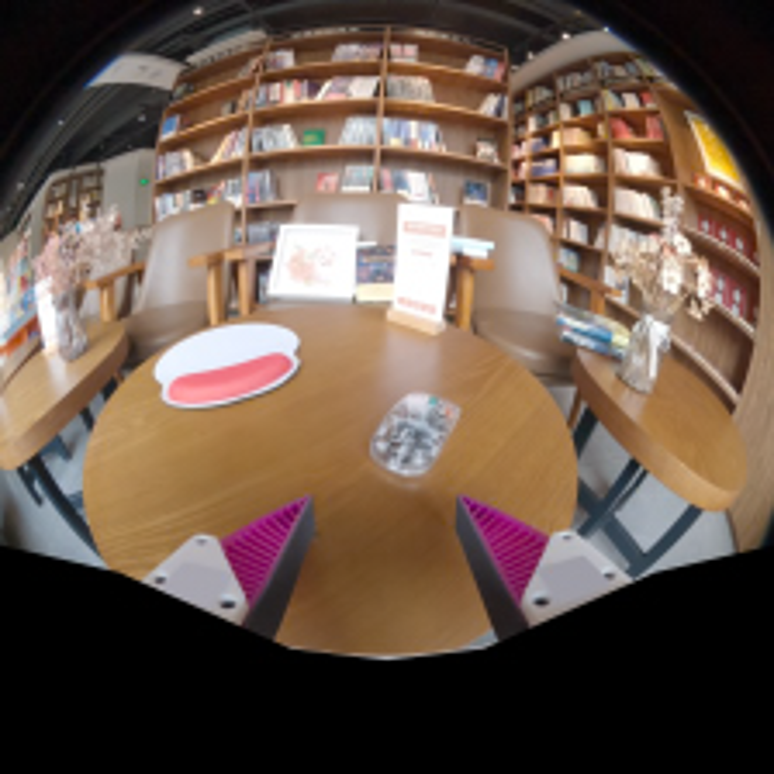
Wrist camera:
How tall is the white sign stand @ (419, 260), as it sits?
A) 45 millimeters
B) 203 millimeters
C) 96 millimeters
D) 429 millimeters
B
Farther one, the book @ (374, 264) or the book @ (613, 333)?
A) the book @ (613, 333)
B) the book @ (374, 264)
B
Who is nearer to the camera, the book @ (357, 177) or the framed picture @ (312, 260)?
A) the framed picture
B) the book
A
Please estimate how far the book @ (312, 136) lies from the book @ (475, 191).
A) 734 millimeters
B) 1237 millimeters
B
